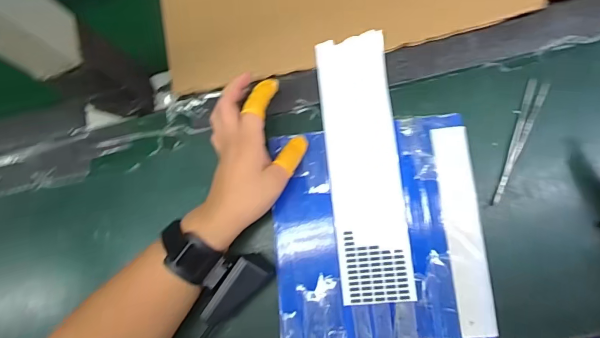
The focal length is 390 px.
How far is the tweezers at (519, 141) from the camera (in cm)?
36.0
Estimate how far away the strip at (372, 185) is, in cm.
37.4
